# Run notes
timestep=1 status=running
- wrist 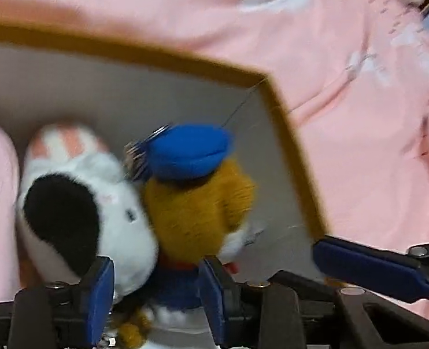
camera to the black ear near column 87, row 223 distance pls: 19.6 centimeters
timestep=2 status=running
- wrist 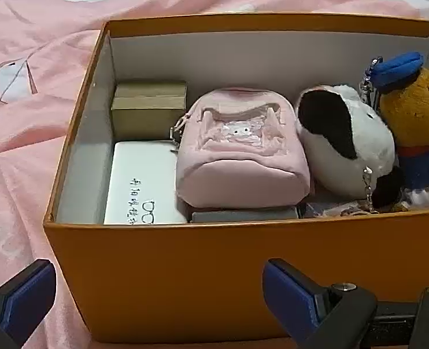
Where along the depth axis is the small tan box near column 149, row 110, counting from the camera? 33.6 centimeters
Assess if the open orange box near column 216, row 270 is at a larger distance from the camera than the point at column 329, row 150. no
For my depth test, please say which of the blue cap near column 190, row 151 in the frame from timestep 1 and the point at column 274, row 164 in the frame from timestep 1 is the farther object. the point at column 274, row 164 in the frame from timestep 1
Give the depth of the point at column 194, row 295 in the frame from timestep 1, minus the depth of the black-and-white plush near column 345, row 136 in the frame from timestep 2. -5.6 centimeters
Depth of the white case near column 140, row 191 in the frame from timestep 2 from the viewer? 30.9 centimeters
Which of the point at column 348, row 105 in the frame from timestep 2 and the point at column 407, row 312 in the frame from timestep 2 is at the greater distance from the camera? the point at column 348, row 105 in the frame from timestep 2
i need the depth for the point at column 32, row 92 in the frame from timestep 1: 22.8 centimeters
